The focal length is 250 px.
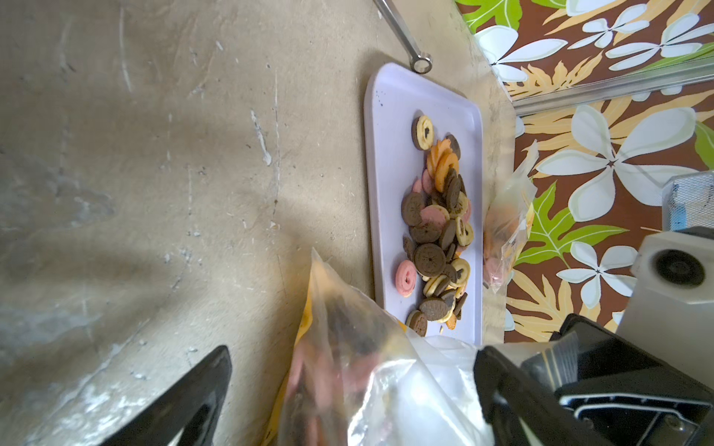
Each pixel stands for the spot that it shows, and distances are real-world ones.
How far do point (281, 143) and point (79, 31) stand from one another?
0.079 meters

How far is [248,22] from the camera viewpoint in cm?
12.4

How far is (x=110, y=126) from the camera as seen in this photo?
0.089 meters

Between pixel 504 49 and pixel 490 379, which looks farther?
pixel 504 49

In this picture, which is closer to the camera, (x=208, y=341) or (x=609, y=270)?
(x=208, y=341)

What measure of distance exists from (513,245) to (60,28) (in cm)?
49.7

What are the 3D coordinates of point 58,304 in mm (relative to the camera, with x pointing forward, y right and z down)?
(82, -98, 26)

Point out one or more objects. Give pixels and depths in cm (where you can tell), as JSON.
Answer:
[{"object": "overlapping cookies", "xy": [428, 257], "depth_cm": 24.4}, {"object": "tray", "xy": [389, 154], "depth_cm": 21.5}, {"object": "crinkled bag", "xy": [348, 367]}]

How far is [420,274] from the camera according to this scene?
266 millimetres

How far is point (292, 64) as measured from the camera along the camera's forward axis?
0.471ft

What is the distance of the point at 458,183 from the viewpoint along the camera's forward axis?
0.258m

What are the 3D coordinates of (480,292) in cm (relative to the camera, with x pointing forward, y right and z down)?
(41.0, 20.5, 11.1)

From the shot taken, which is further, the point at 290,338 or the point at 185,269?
the point at 290,338

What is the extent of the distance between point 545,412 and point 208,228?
0.134 m

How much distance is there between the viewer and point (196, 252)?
11.1cm

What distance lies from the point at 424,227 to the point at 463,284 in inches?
3.57

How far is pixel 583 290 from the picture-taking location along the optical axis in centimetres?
59.5

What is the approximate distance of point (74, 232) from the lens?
84 millimetres
